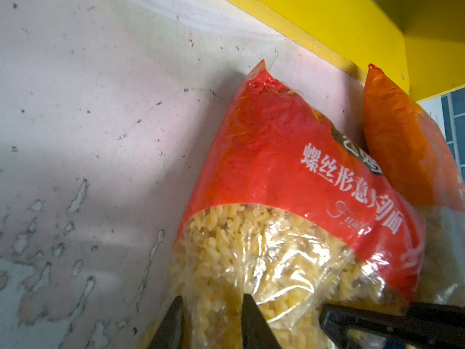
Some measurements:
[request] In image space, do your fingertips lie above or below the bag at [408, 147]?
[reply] Below
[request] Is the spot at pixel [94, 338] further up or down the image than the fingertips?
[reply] Down
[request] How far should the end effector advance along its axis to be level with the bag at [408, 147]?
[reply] 122 mm
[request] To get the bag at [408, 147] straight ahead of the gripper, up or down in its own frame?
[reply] Up
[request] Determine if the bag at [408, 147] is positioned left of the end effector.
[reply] No
